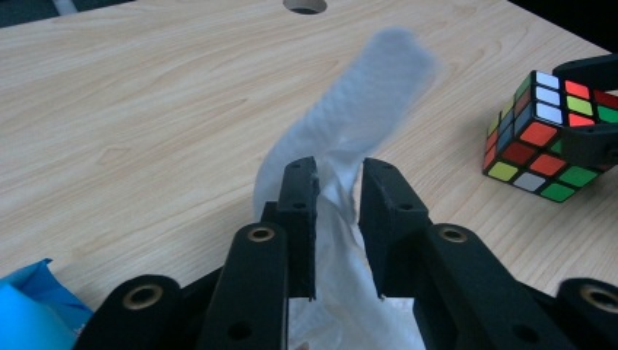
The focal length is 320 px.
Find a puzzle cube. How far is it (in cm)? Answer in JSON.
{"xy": [553, 104], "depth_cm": 19.2}
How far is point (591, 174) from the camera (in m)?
0.193
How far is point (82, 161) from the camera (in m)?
0.204
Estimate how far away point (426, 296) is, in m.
0.072
